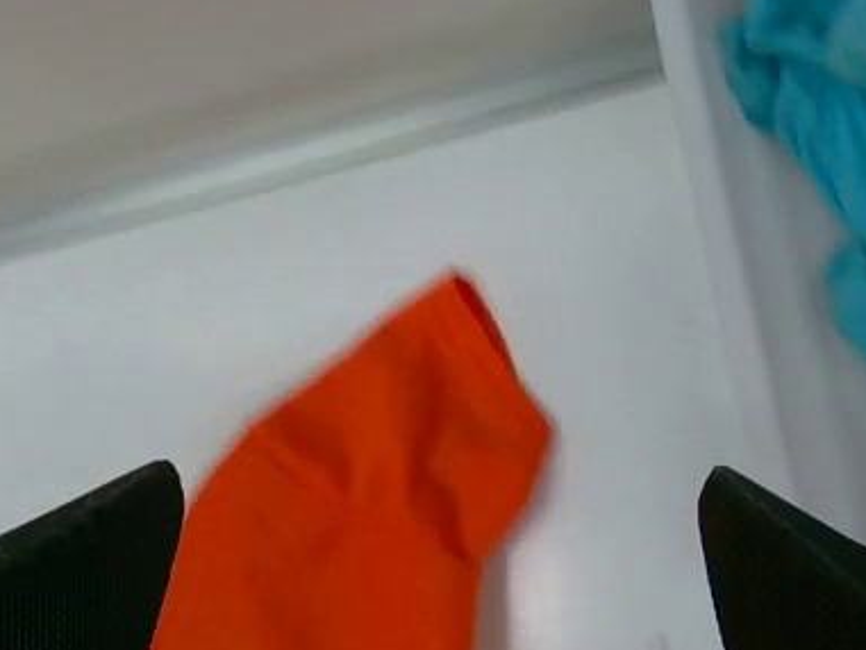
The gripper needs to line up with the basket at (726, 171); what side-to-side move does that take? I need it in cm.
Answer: 11.3cm right
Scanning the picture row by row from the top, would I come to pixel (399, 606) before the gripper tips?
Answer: no
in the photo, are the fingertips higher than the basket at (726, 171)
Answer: no
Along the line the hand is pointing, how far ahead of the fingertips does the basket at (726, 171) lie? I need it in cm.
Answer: 23.2cm
